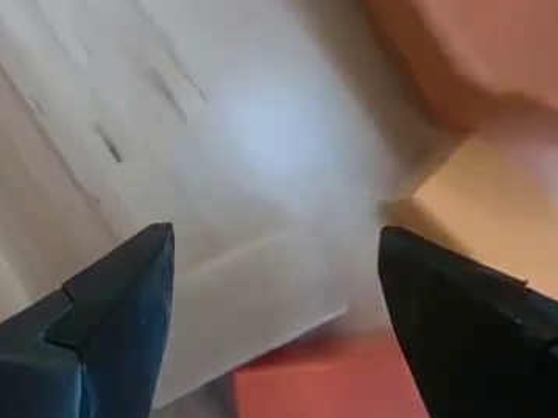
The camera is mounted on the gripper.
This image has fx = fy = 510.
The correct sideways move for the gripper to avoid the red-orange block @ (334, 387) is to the left.
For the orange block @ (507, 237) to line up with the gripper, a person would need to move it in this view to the left.
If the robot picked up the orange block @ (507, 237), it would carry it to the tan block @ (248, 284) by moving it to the left in the frame.
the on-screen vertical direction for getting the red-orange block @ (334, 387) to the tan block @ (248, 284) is up
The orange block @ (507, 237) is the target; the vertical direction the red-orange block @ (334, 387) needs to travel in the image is up.
